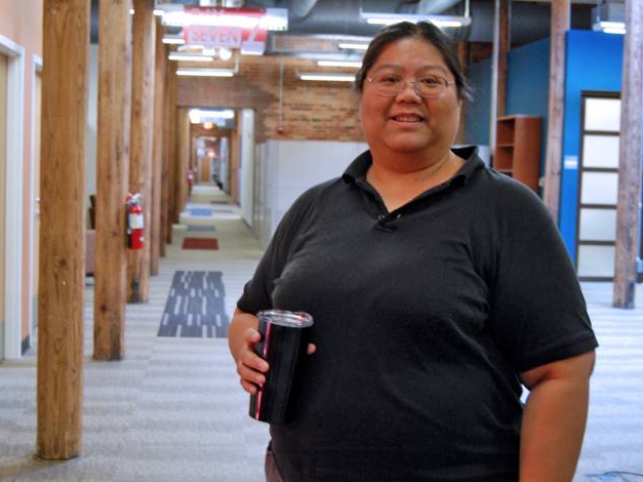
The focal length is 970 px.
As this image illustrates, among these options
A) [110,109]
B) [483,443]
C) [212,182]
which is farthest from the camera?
[212,182]

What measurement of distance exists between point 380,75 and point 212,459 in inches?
124

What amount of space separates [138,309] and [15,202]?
2888 millimetres

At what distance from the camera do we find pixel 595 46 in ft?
39.9

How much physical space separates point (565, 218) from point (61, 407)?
29.9ft

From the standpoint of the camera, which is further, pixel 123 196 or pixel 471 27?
pixel 471 27

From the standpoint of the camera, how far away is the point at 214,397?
587 centimetres

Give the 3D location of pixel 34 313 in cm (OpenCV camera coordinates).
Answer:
(-227, 57, 762)

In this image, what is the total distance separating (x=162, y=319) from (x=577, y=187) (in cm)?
619

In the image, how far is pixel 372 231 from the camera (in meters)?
1.79

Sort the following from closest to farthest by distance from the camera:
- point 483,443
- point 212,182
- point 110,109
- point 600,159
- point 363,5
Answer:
point 483,443
point 110,109
point 600,159
point 363,5
point 212,182

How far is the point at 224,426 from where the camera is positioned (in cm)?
524

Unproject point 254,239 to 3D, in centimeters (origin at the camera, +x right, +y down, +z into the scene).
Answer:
(-123, -3, 1778)

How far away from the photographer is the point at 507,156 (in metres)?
13.7

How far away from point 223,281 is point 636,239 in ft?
15.3

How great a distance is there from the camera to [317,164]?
46.9 ft

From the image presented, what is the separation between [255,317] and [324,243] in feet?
1.06

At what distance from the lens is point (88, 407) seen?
18.1 feet

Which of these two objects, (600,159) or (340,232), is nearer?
(340,232)

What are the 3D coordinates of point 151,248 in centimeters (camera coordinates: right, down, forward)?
(-206, 9, 1167)

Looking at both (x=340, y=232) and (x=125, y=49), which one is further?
(x=125, y=49)

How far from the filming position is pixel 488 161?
14326 mm

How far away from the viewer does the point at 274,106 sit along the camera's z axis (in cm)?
1944
